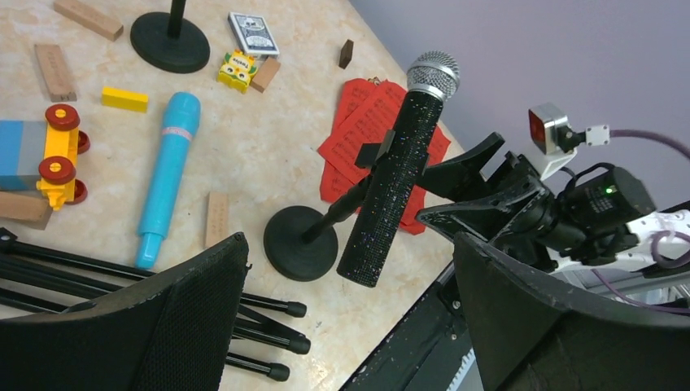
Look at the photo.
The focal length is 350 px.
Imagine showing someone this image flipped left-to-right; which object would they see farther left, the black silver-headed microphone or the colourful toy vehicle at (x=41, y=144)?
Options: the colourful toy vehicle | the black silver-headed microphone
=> the black silver-headed microphone
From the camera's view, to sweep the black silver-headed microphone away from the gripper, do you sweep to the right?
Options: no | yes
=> yes
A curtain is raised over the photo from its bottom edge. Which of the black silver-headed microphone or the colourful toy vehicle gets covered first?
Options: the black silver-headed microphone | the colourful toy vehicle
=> the colourful toy vehicle
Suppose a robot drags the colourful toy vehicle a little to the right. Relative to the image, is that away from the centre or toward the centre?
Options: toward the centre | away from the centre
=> toward the centre
